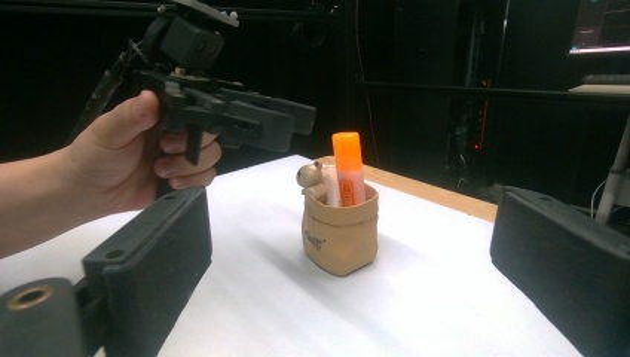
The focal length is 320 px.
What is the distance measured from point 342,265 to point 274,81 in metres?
1.17

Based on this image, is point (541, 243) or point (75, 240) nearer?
point (541, 243)

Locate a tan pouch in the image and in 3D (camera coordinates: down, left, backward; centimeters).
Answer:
[339,229], at (4.7, -2.3, -30.4)

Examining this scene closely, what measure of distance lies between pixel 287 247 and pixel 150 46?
24.6 centimetres

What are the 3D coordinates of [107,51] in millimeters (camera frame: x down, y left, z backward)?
(-398, 643, -990)

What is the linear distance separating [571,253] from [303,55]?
4.787ft

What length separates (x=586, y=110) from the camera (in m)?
1.40

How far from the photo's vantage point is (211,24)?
0.778ft

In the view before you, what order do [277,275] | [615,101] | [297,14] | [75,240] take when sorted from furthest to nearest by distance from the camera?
[297,14], [615,101], [75,240], [277,275]

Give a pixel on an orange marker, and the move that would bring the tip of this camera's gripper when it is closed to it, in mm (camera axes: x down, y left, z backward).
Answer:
(349, 168), offset (-18, -23, -190)

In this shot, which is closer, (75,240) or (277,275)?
(277,275)

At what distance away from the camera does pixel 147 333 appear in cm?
6.3

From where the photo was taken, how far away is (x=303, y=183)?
1.070ft

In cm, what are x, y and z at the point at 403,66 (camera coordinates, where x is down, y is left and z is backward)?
(-50.1, -38.8, -141.8)

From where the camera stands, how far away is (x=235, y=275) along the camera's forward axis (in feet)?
1.09

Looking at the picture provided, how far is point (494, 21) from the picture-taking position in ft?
6.05

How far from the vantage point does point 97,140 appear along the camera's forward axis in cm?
21.9

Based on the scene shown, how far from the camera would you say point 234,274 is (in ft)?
1.09

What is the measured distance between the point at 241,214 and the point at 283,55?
3.481 feet
